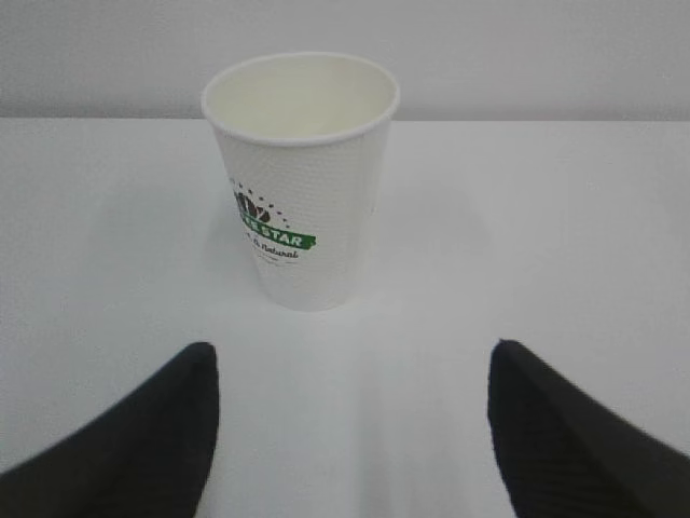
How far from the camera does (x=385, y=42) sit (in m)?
0.430

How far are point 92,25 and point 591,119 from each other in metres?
0.429

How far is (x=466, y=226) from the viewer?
34.5cm

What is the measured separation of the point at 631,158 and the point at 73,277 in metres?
0.397

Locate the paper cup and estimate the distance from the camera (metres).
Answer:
[301,179], 0.220 metres

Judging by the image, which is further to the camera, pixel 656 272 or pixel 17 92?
pixel 17 92

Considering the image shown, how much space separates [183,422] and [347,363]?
6.74 inches

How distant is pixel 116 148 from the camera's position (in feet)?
1.356

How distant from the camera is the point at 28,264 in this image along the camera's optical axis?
1.021 feet

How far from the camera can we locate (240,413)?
0.238 metres

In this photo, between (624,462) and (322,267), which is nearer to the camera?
(624,462)

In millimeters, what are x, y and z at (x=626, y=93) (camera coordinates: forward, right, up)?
(467, 246, 129)

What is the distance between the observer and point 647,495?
6.5 centimetres

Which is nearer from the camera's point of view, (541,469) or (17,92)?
(541,469)

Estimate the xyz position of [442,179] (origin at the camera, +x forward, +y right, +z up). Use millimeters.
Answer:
(387, 71, 45)

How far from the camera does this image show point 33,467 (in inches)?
2.80

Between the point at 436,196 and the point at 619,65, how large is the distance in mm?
217

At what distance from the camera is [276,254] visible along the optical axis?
26.0 cm
